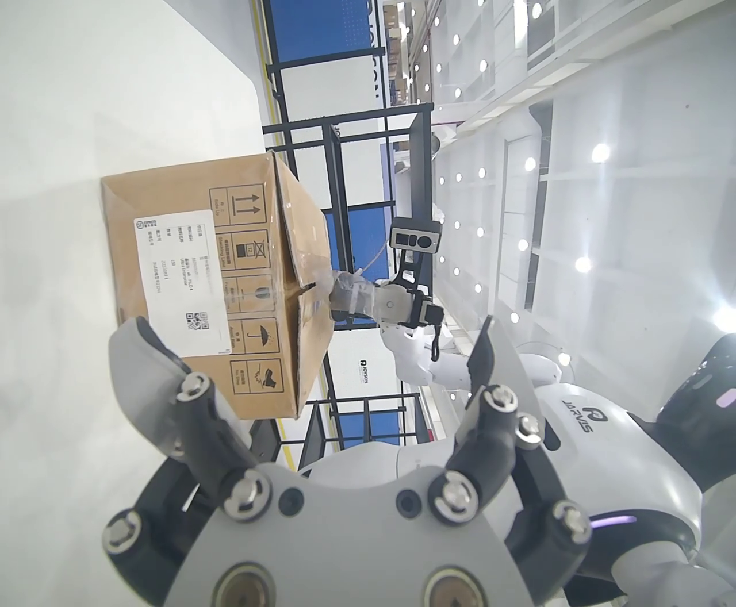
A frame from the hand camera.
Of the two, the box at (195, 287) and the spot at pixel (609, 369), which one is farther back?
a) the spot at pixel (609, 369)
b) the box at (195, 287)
a
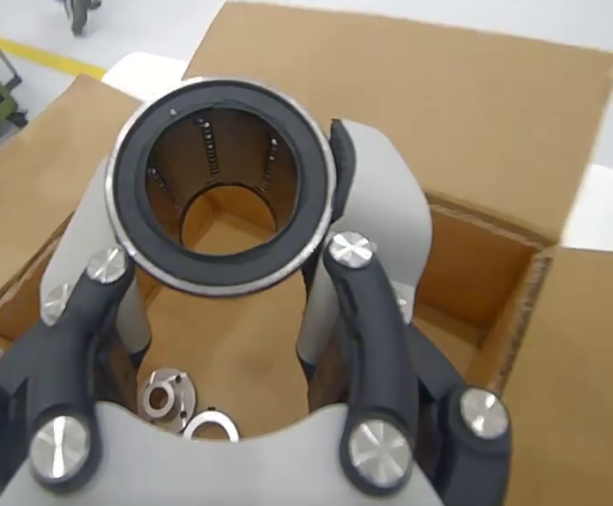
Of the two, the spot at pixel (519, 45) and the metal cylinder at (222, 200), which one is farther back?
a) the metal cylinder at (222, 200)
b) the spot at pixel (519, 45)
a
